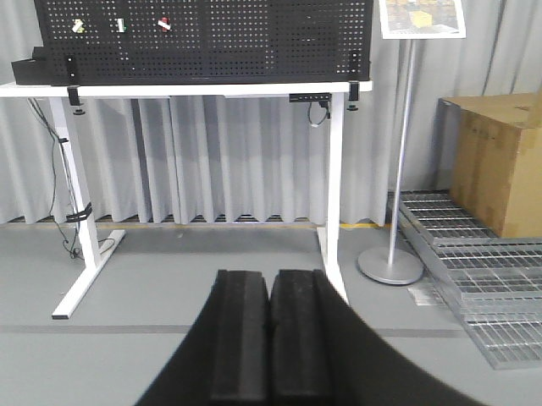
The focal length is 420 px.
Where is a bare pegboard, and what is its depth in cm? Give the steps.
Position in the image: (98, 41)
Opposite edges: (44, 42), (369, 42)
Apparent size = 369 - 44 = 325 px
Real size ≈ 97.7 cm
Distance from the camera = focal length * real size / apparent size = 420 * 97.7 / 325 = 126.3 cm
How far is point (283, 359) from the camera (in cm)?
8.4
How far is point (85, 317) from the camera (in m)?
1.592
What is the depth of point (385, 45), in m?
1.901
